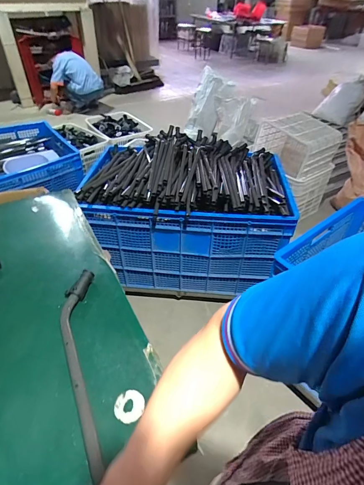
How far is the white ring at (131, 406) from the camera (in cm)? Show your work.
Edge pixels: (129, 389), (129, 424)
Physical size ~ 5.4 cm
Apparent size = 424 - 389 = 35 px
Focal length ~ 300 px
Depth = focal length * physical size / apparent size = 300 * 5.4 / 35 = 46.3 cm
